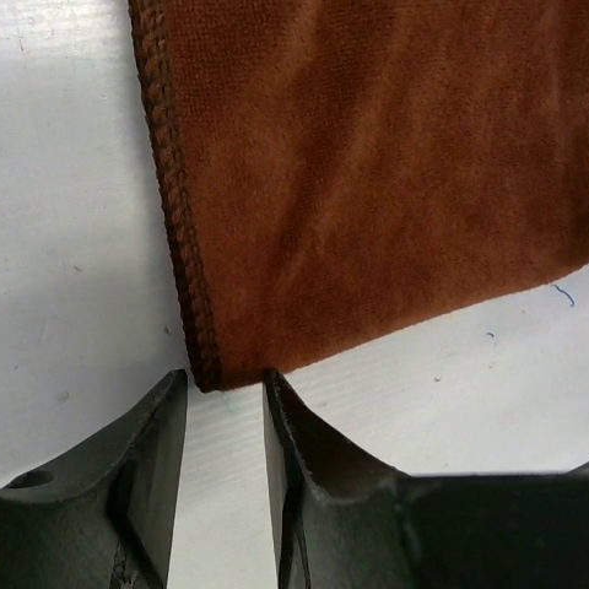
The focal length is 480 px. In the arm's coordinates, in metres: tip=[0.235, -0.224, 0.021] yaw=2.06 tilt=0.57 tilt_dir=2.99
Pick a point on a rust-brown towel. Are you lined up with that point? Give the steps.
Rust-brown towel: pixel (379, 165)
Where the gripper would land: (225, 376)
Gap right in the picture ≈ 0.052 m
Gap up in the picture ≈ 0.062 m
Picture right, in the arm's axes = (cos(yaw), sin(yaw)) = (cos(2.06), sin(2.06)) = (-0.470, 0.883)
Picture up, in the arm's axes = (-sin(yaw), cos(yaw)) = (-0.883, -0.470)
Move = gap right · picture right + gap up · picture up = 0.052 · (-0.470, 0.883) + 0.062 · (-0.883, -0.470) = (-0.079, 0.017) m
Target = tip + move = (0.235, -0.224) + (-0.079, 0.017) = (0.156, -0.207) m
Distance to move = √((-0.079)² + 0.017²) = 0.081 m
Lined up (within 0.02 m)? 0.081 ≥ 0.02, so no
